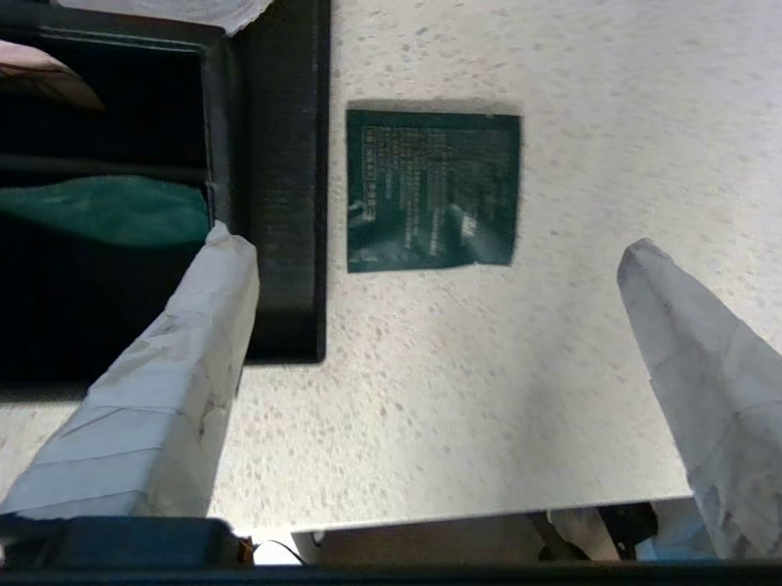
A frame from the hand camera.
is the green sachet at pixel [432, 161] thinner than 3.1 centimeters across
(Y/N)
N

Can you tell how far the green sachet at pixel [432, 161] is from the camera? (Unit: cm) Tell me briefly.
23.0 centimeters, roughly.

